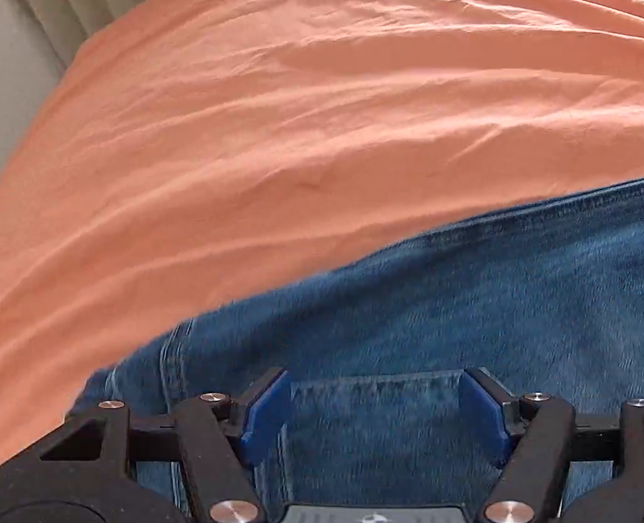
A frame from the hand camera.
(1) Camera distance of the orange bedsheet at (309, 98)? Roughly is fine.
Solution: Around 16 inches
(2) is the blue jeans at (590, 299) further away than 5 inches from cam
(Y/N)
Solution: Y
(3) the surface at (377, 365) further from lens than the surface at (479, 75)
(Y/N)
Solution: N
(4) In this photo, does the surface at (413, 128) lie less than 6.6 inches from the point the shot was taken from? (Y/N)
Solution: N
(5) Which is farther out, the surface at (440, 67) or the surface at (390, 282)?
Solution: The surface at (440, 67)
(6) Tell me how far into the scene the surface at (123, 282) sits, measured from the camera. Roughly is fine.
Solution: Around 13 inches
